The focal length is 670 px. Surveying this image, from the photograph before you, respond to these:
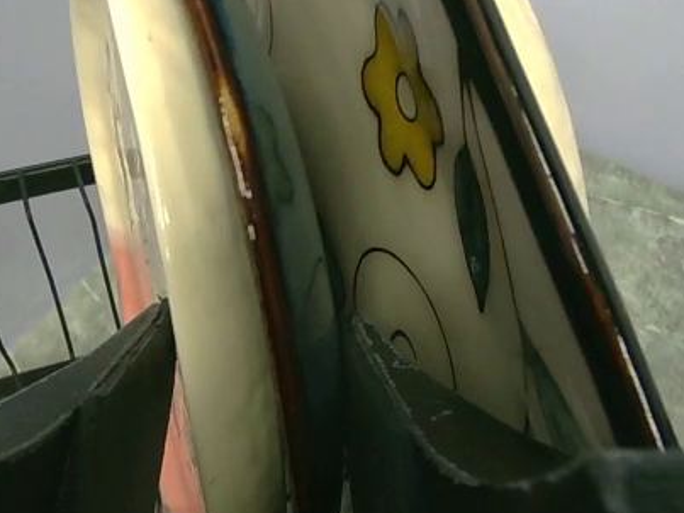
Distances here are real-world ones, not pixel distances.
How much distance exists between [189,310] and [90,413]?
22 millimetres

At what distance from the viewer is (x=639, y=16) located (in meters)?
0.594

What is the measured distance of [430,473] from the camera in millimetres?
65

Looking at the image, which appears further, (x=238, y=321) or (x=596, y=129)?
(x=596, y=129)

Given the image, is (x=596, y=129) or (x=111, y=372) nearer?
(x=111, y=372)

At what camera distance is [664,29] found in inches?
23.30

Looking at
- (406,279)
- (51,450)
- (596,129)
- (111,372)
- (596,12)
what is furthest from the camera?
(596,129)

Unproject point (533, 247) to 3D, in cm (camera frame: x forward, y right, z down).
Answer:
(8.3, 2.3, -0.1)

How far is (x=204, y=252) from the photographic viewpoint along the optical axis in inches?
3.90

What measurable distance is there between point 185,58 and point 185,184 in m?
0.020

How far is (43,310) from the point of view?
20.03 inches

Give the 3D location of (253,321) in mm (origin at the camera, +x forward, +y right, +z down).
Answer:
(104, -14, 10)

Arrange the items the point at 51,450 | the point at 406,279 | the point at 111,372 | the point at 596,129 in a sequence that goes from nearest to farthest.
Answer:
the point at 51,450 < the point at 111,372 < the point at 406,279 < the point at 596,129

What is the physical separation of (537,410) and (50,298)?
0.490 m

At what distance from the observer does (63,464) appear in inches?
2.76

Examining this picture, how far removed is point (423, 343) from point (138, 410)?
0.060m

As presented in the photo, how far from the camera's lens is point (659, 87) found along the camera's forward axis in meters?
0.627

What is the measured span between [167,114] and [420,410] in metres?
0.056

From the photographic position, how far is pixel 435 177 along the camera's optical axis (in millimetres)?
115

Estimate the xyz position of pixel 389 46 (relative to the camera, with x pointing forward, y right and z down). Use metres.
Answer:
(0.118, 0.008, -0.037)

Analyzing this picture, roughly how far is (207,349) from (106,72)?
166 millimetres

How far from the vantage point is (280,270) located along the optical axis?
0.103 meters

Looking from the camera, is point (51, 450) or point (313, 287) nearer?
point (51, 450)
